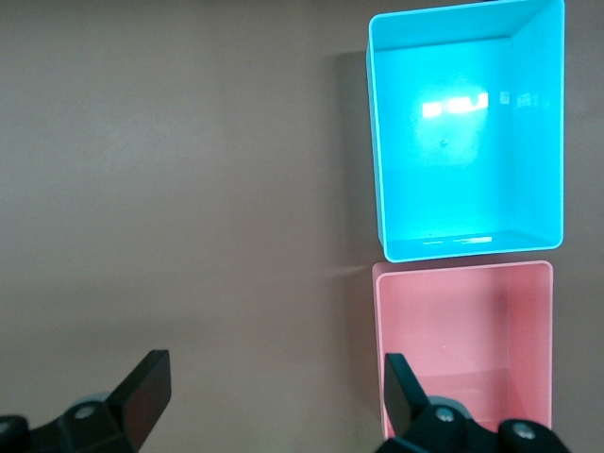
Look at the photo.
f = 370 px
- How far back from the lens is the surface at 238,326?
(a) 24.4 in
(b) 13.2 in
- a
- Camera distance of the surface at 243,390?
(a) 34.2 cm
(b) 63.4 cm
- b
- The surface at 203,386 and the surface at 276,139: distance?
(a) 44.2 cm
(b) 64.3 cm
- a
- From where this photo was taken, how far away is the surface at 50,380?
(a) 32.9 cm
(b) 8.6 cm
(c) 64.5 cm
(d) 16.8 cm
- c
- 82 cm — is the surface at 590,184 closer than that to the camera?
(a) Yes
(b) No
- a
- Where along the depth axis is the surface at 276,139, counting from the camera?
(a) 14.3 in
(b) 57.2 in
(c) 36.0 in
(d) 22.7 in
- d
